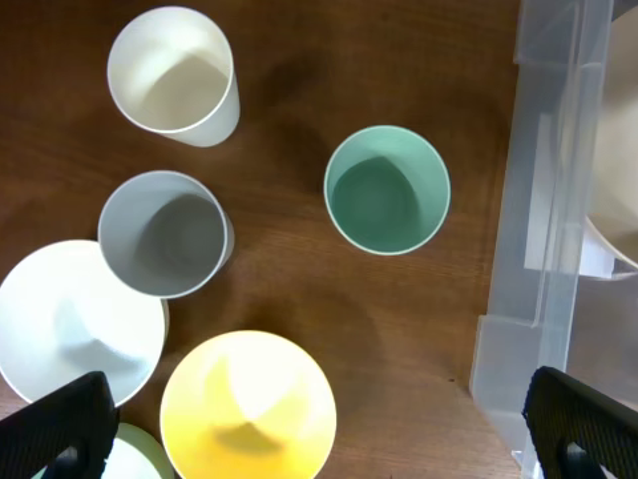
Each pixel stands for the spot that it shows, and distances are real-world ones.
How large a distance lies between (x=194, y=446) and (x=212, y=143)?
22.4 cm

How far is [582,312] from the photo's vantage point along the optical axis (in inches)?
13.35

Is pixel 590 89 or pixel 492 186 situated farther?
pixel 492 186

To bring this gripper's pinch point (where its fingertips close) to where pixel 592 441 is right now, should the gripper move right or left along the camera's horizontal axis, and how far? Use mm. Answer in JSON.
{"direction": "right", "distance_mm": 47}

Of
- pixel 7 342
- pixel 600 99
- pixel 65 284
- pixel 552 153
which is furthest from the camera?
pixel 65 284

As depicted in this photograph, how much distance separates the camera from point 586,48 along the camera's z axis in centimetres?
21.7

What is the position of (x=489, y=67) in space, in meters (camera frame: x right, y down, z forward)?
(0.138, -0.139, 0.346)

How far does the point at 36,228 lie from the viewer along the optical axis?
0.34m

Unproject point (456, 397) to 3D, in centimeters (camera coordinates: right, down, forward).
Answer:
(10.9, 12.5, 33.9)

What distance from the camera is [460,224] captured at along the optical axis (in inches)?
13.50

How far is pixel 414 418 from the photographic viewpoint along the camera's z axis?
0.34 m

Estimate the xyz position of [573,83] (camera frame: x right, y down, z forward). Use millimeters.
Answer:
(134, -82, 223)

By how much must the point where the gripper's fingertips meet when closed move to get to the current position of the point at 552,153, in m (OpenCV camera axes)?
(0.140, -0.086, 0.162)

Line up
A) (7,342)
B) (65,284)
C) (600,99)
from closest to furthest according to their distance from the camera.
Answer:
(600,99)
(7,342)
(65,284)

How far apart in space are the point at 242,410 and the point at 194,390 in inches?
1.61

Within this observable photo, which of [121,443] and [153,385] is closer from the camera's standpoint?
[121,443]

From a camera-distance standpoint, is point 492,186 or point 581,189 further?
point 492,186

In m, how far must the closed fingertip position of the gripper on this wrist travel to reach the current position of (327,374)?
0.26

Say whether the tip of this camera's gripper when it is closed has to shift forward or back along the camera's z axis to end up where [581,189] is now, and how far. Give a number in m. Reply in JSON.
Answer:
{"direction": "forward", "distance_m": 0.117}

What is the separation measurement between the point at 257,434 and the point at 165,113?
0.837ft

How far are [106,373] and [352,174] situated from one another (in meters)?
0.24

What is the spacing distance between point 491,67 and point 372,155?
134 millimetres

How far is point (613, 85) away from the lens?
340 mm

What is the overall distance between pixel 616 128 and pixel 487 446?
27.4cm

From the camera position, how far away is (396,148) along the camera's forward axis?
0.29 meters

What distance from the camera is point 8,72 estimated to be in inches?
13.67

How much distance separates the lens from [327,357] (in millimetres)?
341
